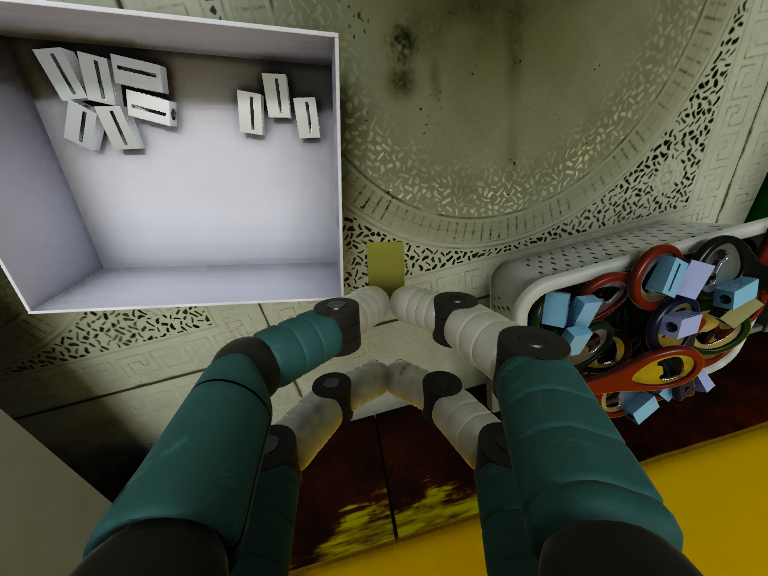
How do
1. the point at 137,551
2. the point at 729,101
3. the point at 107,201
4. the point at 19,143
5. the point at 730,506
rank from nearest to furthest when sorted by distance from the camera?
the point at 137,551 → the point at 19,143 → the point at 107,201 → the point at 730,506 → the point at 729,101

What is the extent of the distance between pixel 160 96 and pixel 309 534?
372 millimetres

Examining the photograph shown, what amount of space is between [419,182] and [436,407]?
0.641 ft

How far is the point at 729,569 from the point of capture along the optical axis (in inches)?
8.39

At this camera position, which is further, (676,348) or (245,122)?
(676,348)

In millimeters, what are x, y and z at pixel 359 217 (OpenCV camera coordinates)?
(-21, -62, 257)

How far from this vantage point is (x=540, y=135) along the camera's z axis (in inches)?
9.94

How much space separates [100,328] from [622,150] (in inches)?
19.67

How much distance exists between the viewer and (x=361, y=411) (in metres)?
0.367

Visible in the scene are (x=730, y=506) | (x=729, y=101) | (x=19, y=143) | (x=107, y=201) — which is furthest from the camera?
(x=729, y=101)

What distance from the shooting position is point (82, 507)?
22.6 cm

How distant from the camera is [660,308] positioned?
225 millimetres

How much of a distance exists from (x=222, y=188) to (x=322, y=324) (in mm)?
190

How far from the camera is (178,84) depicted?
0.194 metres

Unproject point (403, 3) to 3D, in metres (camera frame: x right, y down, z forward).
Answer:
(0.013, -0.191, 0.197)

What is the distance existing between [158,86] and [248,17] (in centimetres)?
7.2

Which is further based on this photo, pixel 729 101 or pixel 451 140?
pixel 729 101

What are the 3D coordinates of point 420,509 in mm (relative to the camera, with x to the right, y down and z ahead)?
(34, 206, 273)

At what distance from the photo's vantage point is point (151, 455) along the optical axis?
48mm

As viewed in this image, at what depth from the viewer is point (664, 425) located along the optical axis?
0.298 metres

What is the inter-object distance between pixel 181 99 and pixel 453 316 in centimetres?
23.2

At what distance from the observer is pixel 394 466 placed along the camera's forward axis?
31.2cm

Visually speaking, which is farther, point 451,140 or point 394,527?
point 394,527
